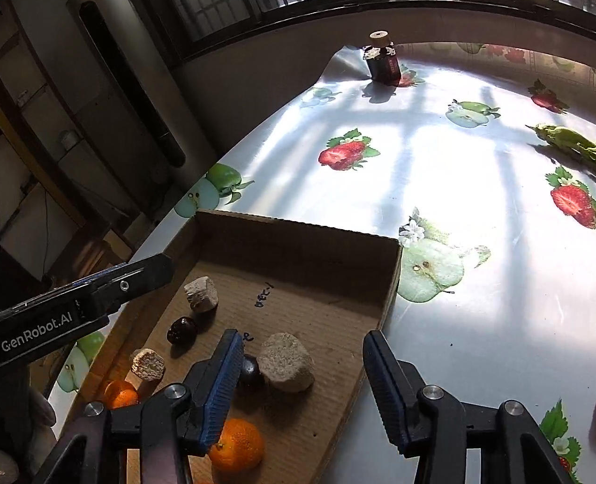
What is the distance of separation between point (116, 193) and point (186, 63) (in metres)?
0.971

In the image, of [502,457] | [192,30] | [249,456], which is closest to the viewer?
[502,457]

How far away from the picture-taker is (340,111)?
408mm

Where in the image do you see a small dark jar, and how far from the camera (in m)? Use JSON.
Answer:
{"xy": [383, 62], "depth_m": 0.415}

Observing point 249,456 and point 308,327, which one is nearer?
point 249,456

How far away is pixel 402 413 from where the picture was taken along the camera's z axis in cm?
6.7

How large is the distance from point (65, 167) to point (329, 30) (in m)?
1.663

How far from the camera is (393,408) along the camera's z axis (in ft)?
0.236

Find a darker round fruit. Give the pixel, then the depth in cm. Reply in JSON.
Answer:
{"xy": [250, 371], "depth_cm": 16.6}

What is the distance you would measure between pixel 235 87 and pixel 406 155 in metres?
1.533

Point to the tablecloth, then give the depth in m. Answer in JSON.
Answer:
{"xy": [470, 172], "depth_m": 0.245}

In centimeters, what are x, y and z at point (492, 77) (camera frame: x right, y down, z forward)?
(33.8, -29.7, 35.9)

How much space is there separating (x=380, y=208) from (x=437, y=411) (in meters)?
0.206

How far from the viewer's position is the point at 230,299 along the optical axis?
233 millimetres

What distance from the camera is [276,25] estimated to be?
1.088m

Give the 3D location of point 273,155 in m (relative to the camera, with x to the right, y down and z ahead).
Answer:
(-0.033, -0.116, 0.371)

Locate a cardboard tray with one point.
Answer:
[388, 275]

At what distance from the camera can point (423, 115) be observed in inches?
13.25

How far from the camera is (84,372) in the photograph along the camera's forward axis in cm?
22.3

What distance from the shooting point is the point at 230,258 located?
0.873 feet

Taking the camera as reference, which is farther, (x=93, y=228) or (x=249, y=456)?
(x=93, y=228)
